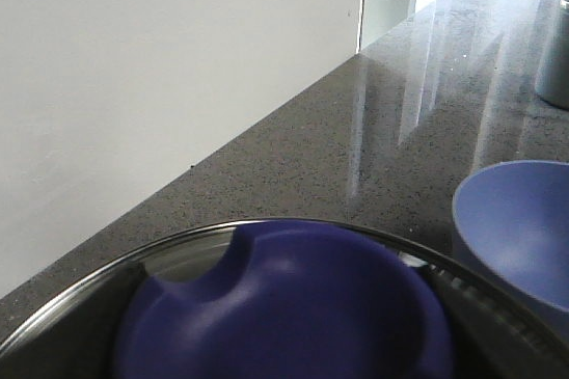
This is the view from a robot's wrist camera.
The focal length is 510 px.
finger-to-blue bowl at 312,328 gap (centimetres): 1.3
